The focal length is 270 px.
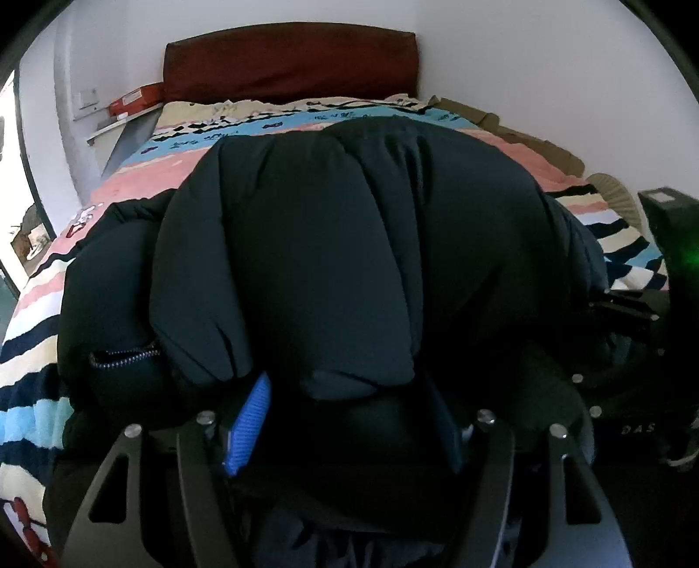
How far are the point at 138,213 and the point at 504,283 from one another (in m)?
0.240

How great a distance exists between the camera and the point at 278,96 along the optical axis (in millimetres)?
1100

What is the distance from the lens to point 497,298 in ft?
0.397

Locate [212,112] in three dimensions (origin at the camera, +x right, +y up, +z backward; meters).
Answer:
(-0.645, 0.873, -0.961)

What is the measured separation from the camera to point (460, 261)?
0.384 feet

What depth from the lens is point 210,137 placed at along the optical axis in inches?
29.52

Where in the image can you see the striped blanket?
(29,313)

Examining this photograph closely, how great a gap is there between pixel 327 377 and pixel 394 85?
1724 millimetres

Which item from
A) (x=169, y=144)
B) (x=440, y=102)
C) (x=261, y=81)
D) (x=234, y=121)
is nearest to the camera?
(x=169, y=144)

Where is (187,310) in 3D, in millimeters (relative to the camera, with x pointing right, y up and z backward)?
(-65, -7, -97)

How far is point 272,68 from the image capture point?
38.57 inches

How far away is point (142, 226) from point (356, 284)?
0.498 feet

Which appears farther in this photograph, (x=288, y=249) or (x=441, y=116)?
(x=441, y=116)

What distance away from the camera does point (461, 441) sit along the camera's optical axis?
64mm

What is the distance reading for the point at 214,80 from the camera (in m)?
0.921

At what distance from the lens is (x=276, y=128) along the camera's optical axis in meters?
0.782

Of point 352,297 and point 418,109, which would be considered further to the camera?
point 418,109

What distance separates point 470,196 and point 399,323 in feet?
0.248
